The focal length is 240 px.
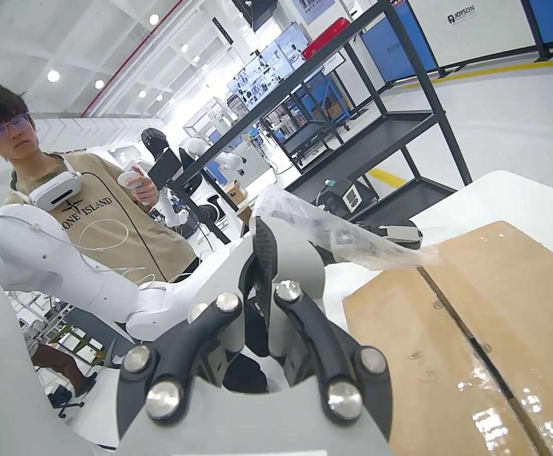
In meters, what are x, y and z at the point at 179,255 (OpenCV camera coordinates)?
(-0.356, 0.112, 0.888)

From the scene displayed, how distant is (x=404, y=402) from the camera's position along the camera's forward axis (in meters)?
0.239

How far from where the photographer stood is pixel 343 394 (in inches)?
2.56

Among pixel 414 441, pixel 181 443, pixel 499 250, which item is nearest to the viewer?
pixel 181 443

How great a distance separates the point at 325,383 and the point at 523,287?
29.6cm

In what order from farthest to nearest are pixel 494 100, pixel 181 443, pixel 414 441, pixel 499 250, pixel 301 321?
pixel 494 100, pixel 499 250, pixel 414 441, pixel 301 321, pixel 181 443

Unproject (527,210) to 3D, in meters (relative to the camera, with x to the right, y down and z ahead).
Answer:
(0.492, -0.032, 0.467)

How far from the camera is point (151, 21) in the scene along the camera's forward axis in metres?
4.682

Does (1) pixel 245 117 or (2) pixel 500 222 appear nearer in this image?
(2) pixel 500 222

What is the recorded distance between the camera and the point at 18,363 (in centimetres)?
27.8

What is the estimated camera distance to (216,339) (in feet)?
0.259

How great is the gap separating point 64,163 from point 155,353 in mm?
1011

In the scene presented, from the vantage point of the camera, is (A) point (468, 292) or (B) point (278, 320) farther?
(A) point (468, 292)

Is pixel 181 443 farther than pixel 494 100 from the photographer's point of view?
No

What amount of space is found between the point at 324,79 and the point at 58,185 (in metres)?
2.894

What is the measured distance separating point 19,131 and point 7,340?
0.778m

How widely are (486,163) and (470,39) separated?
1544mm

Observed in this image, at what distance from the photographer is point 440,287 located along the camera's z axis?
0.300m

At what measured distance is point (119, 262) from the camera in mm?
761

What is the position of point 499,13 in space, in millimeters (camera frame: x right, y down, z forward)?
(1700, -1626, 1666)

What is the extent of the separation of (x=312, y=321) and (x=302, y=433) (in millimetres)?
29

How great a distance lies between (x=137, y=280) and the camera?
2.533 feet

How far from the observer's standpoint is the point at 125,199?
850mm
